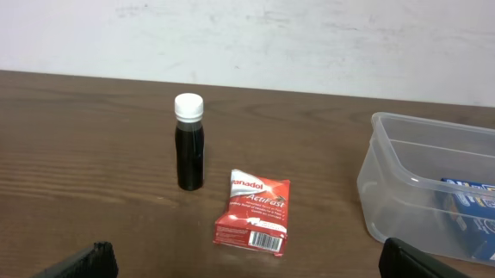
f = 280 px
Would the part of the container at x=423, y=151 survive a crop that discards the left half of the image? -> yes
Scanning the photo from its left edge to its right, does the centre come after or before the container at x=423, y=151? -> before
